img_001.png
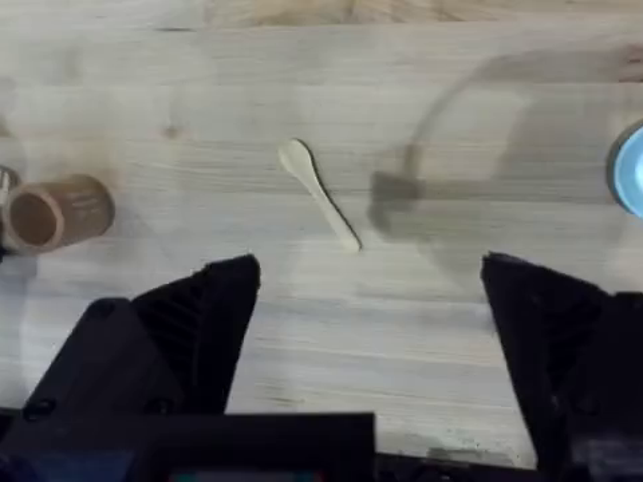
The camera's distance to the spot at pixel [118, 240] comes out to 482 millimetres.
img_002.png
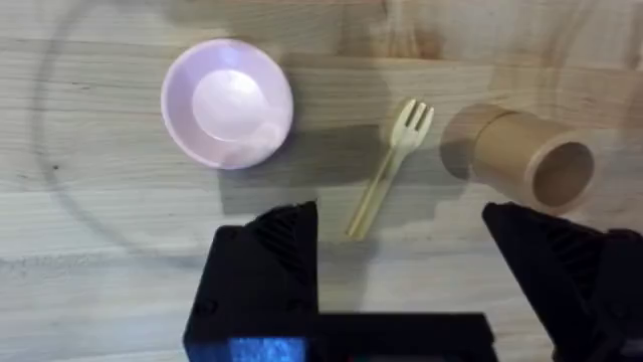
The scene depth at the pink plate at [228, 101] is 231 millimetres.
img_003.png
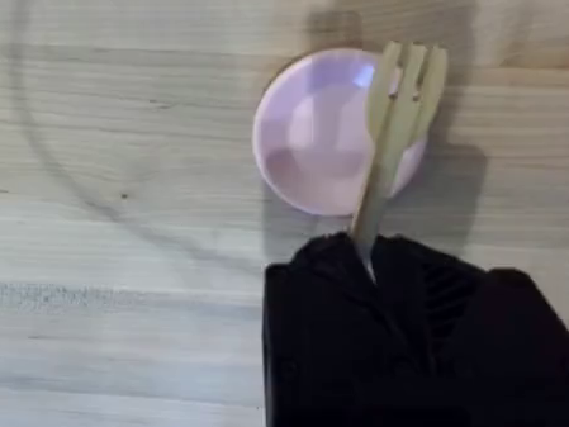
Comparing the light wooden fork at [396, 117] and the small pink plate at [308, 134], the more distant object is the small pink plate.
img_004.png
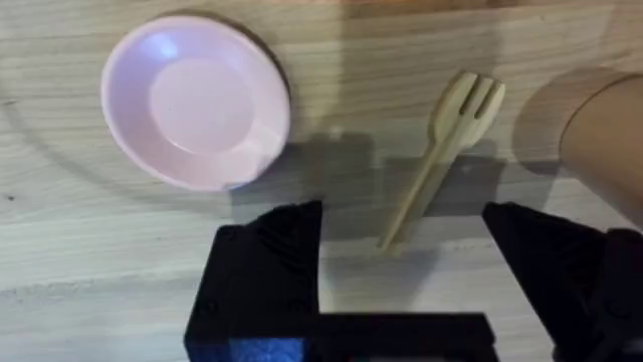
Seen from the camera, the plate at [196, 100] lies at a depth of 163 millimetres.
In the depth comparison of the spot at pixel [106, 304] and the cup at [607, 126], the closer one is the cup at [607, 126].
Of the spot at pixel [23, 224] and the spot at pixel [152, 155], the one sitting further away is the spot at pixel [23, 224].
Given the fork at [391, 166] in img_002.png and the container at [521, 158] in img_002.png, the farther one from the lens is the fork.
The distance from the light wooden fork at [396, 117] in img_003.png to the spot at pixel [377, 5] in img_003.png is 52 millimetres.
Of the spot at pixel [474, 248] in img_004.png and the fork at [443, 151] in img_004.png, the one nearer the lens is the fork at [443, 151] in img_004.png.
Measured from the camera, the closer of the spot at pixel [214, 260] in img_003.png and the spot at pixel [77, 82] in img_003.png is the spot at pixel [77, 82] in img_003.png.
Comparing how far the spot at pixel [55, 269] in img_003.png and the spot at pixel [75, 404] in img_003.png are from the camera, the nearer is the spot at pixel [55, 269] in img_003.png.
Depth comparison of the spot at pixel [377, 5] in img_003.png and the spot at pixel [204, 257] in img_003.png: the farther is the spot at pixel [204, 257] in img_003.png.
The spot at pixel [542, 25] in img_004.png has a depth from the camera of 162 millimetres.
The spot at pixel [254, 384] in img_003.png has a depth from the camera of 303 millimetres.
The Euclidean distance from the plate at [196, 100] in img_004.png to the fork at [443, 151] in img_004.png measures 124 millimetres.
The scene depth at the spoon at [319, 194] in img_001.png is 417 millimetres.
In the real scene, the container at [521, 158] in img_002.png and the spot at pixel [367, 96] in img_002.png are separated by 107 millimetres, point to point.
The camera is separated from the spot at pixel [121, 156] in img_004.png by 180 millimetres.
